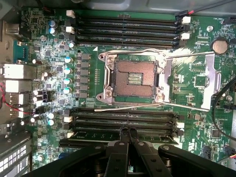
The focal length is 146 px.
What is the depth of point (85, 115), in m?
0.202
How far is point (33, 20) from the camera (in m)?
0.198
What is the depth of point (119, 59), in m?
0.197
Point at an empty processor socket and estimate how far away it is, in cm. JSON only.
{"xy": [134, 77], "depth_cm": 20.0}
